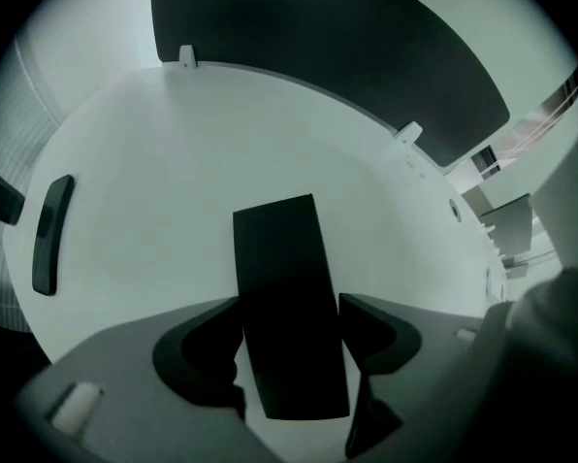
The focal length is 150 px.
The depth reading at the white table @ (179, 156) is 12.2 cm.
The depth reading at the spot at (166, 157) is 11.8 cm.
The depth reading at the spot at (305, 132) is 17.1 cm.
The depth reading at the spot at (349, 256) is 12.9 cm.
